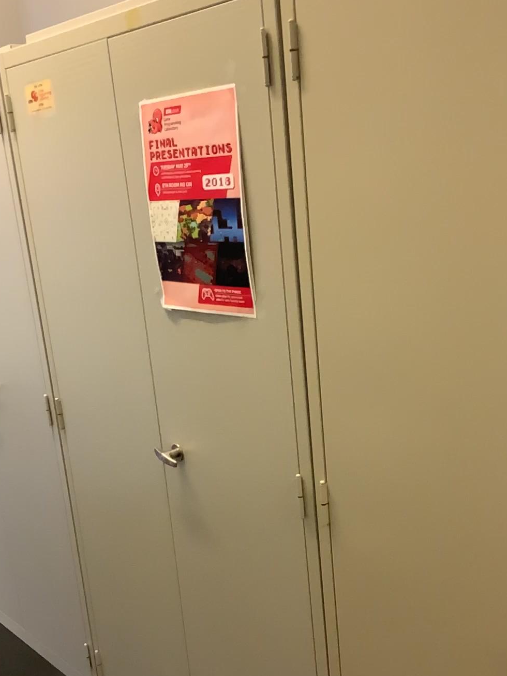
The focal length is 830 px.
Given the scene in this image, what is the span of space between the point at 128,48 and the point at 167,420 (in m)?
0.80

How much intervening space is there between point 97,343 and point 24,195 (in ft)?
1.51

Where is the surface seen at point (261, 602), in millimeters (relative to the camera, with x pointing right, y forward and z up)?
(16, 1782, -578)

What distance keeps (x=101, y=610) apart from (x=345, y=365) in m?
1.33

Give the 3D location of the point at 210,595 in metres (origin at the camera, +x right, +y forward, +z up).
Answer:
(-0.10, 1.93, -0.61)

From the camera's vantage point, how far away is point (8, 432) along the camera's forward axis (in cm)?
259

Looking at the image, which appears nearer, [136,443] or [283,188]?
[283,188]

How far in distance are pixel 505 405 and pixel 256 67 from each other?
703 mm

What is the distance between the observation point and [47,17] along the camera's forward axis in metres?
3.31

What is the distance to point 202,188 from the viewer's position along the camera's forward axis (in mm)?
1608

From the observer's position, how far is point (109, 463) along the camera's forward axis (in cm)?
215

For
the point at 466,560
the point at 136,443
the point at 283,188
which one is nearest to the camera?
the point at 466,560

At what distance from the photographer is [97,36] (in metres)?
1.79

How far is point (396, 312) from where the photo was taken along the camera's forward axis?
1325 millimetres

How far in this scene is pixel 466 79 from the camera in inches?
45.2

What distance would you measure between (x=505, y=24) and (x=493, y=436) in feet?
1.87

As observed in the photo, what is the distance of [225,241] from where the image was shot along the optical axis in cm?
160

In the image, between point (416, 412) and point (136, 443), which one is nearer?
point (416, 412)

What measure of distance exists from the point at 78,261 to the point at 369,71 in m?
1.00

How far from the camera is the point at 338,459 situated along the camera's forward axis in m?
1.50

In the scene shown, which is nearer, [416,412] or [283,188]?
[416,412]

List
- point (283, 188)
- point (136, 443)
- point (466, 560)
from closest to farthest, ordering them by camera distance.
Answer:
point (466, 560), point (283, 188), point (136, 443)

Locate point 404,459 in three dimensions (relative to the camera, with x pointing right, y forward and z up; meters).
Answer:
(0.25, 1.38, -0.20)
